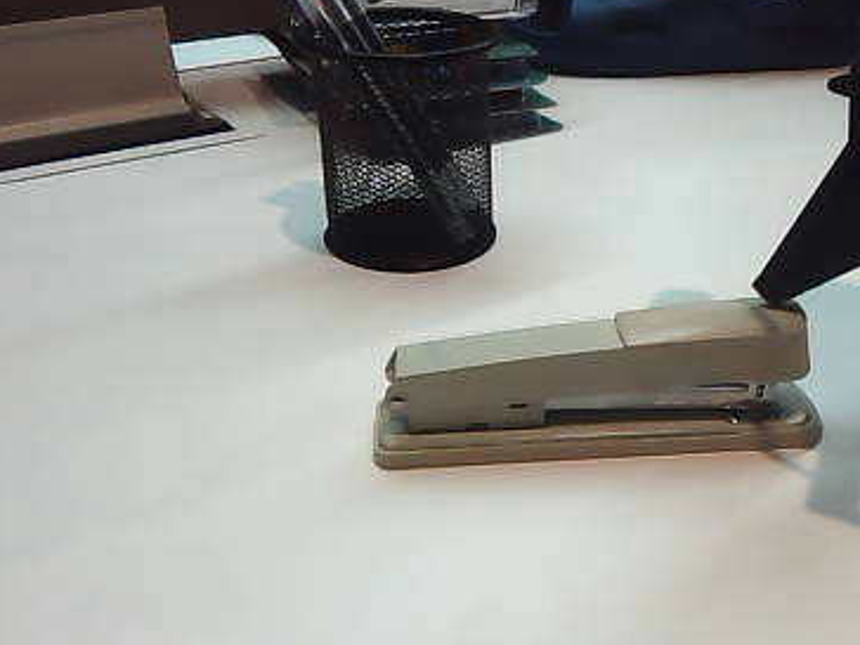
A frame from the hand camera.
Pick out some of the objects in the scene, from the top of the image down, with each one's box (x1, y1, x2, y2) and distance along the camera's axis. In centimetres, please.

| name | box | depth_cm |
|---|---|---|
| black mesh pen holder | [300, 9, 496, 272] | 47.2 |
| beige stapler | [373, 300, 822, 468] | 37.1 |

